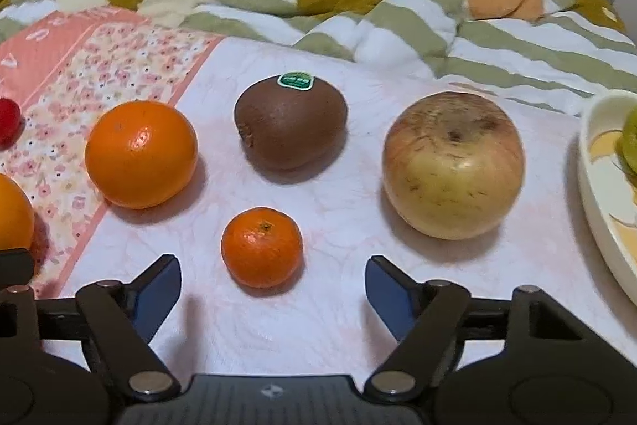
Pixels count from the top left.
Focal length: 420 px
Poking the mandarin @ (140, 157) so it drifts away from the kiwi: right or left side, as the camera sees it? right
Which way, right or left, should the view swing so the shot moves off the mandarin @ (140, 157) and onto the kiwi? right
